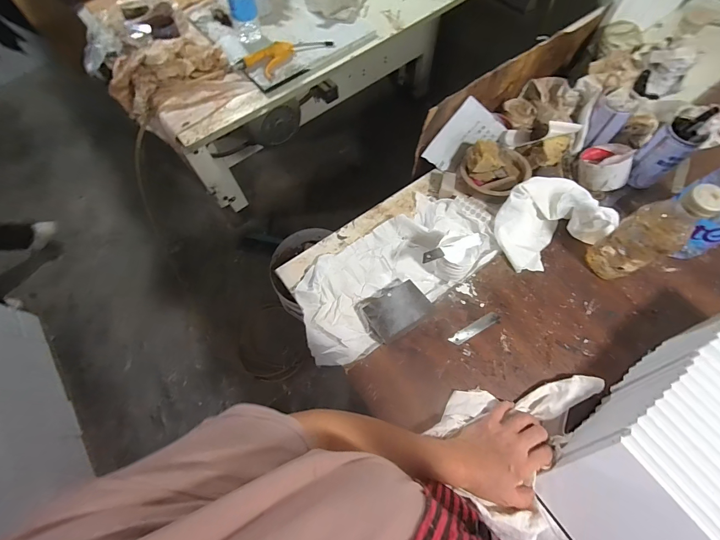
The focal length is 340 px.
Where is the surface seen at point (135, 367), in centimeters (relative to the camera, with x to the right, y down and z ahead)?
(-118.4, 51.5, 177.5)

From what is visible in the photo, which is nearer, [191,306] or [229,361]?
[229,361]

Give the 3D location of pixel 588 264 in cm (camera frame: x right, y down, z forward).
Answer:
(40.8, -0.9, 60.0)

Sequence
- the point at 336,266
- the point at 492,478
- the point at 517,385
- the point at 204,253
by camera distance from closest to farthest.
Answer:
the point at 492,478
the point at 517,385
the point at 336,266
the point at 204,253

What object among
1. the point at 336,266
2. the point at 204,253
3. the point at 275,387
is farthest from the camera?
the point at 204,253

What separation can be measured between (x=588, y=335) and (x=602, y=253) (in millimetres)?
140

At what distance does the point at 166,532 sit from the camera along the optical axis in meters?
0.163

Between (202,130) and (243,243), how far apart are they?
1.136 m

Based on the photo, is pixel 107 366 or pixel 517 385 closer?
pixel 517 385

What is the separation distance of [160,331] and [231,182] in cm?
95.3

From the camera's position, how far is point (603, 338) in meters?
0.549

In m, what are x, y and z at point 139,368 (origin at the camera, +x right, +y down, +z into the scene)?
(-1.154, 0.518, 1.764)

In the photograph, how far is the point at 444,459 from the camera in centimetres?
43.4

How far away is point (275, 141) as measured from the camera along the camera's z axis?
42.76 inches

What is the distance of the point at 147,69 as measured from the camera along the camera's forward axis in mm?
898

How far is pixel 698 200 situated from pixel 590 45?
546 mm

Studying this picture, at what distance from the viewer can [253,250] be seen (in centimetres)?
190.2

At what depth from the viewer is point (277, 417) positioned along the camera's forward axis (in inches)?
12.91

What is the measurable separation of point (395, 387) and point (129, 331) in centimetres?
195.8

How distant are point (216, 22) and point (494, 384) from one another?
3.943 feet

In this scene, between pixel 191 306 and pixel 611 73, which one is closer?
pixel 611 73

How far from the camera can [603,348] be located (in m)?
0.544

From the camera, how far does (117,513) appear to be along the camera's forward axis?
0.174 m
